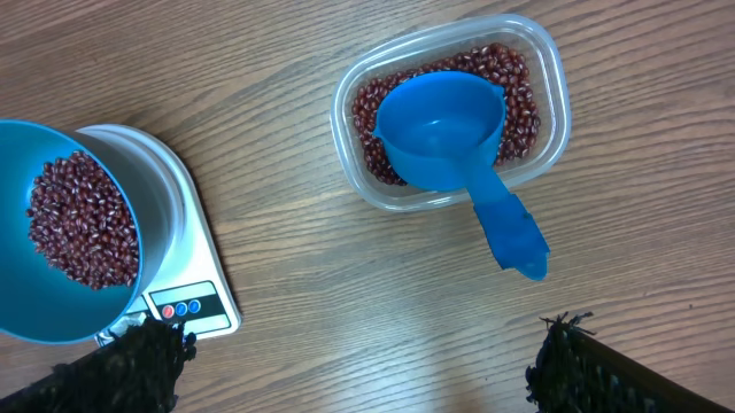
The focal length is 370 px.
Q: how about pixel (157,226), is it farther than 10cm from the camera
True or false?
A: true
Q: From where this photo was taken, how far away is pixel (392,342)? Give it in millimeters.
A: approx. 372mm
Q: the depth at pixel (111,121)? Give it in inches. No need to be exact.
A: approx. 14in
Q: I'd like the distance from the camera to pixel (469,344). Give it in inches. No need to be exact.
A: approx. 14in
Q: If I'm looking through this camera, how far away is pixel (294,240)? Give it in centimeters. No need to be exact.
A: approx. 36cm
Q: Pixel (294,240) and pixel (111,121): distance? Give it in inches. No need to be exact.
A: approx. 8in
